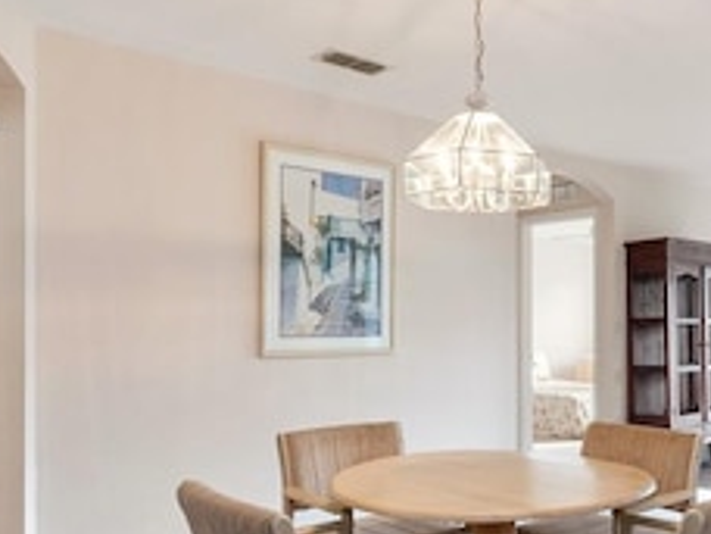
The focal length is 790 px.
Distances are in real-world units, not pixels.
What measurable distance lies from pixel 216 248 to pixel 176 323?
40cm

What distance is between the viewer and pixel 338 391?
4261 mm

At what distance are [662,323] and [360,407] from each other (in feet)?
8.53

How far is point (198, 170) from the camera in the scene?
393 centimetres

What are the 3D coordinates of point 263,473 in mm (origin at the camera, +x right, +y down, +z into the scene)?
(-402, 1027, 3998)

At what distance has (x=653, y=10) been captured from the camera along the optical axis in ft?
9.56

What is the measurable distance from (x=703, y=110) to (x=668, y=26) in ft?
4.34

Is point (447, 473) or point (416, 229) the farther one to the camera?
point (416, 229)

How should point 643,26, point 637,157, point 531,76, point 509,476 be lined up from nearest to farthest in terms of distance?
point 509,476
point 643,26
point 531,76
point 637,157

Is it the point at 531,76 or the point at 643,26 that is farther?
the point at 531,76

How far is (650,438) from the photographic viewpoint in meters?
2.71

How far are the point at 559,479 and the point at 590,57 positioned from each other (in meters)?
1.98

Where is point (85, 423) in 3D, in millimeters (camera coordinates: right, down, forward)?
(-1079, 679, 3609)

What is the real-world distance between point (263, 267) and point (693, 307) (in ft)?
11.6

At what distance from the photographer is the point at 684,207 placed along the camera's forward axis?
20.5 ft

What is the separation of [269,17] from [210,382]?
1665 millimetres

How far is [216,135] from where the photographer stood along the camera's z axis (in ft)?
13.1

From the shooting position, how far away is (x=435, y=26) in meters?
3.24

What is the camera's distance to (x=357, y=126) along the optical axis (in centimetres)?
442

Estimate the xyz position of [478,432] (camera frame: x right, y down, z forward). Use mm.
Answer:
(801, 1032, 4780)

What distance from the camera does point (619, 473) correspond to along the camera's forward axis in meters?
2.46

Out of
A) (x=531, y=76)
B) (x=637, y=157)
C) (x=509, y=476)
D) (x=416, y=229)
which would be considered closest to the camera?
(x=509, y=476)

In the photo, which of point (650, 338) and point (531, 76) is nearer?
point (531, 76)
